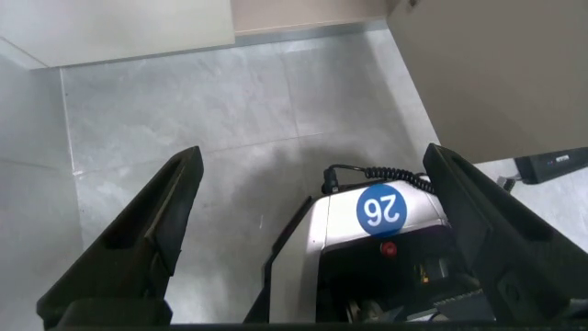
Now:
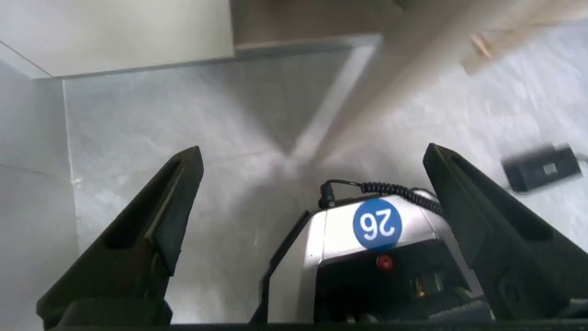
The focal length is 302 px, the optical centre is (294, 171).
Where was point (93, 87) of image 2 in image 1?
[91, 77]
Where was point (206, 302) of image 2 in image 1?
[210, 290]
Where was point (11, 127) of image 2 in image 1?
[9, 119]
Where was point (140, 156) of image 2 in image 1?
[141, 147]
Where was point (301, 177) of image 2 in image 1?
[305, 167]
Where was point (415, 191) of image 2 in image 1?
[421, 177]
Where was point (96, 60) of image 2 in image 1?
[91, 49]
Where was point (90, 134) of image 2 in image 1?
[90, 125]
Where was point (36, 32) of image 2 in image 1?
[27, 21]
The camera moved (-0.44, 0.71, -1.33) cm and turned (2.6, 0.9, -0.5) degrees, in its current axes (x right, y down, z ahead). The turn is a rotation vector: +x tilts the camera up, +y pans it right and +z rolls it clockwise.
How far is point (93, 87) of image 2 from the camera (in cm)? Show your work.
Same point in image 1: (91, 77)
Lens distortion: small
Corrected for the turn = (91, 77) rotated by (-2.6, -0.9, 0.5) degrees = (88, 89)
Parallax in x = 88 - 93 = -5 px, too small to triangulate
Depth ≈ 74.6 cm
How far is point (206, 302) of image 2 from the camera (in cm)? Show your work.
Same point in image 1: (210, 290)
Lens distortion: small
Corrected for the turn = (210, 290) rotated by (-2.6, -0.9, 0.5) degrees = (202, 306)
Parallax in x = 202 - 206 = -4 px, too small to triangulate
Depth ≈ 74.0 cm
